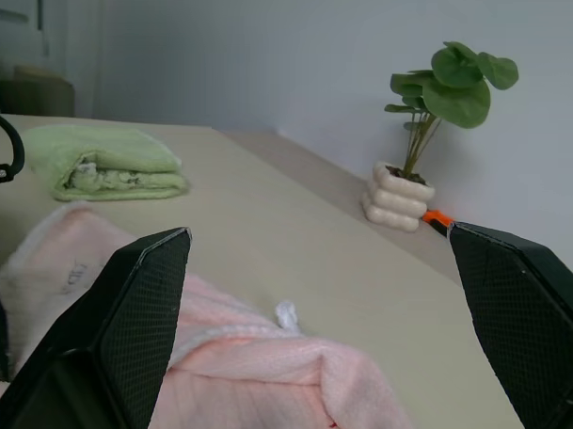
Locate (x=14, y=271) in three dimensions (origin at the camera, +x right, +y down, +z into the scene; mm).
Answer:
(-203, 42, 272)

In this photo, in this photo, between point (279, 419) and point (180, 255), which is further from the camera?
point (279, 419)

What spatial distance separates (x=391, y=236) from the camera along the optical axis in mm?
559

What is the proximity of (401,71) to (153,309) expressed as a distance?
28.69 inches

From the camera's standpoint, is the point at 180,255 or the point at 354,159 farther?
the point at 354,159

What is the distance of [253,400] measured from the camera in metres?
0.23

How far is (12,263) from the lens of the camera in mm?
277

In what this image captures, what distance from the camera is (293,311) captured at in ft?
0.98

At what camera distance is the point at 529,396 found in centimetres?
6.8

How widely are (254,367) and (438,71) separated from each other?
17.56 inches

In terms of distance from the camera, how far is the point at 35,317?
0.24 metres

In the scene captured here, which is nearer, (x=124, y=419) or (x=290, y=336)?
(x=124, y=419)

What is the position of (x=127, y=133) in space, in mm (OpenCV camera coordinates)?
(-214, -110, 498)

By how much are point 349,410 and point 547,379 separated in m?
0.19

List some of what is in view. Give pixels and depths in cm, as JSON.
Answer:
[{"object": "towel", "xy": [250, 369], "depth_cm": 23.7}]

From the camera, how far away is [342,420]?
0.746ft

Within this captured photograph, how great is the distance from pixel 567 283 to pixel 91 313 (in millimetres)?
82

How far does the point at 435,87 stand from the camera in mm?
504
